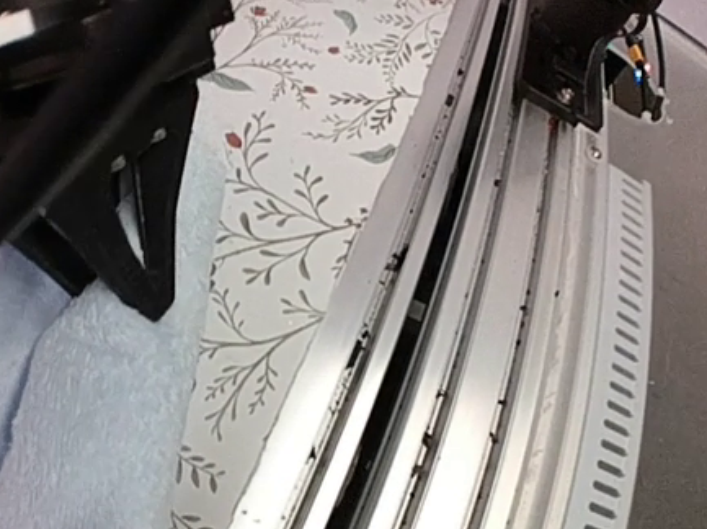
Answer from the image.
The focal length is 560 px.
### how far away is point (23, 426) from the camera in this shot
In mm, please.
Around 140 mm

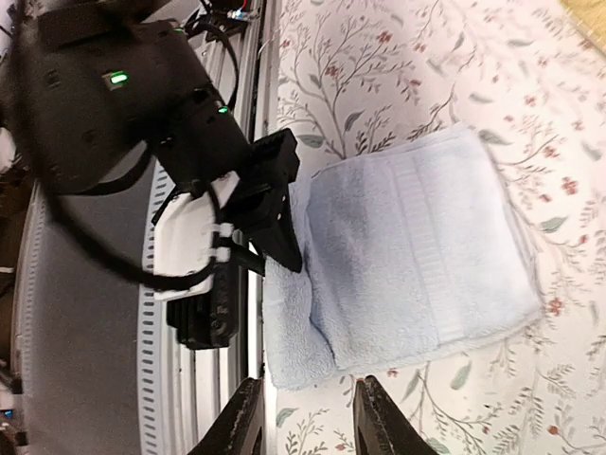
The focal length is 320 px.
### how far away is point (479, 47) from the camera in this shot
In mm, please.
Around 279 mm

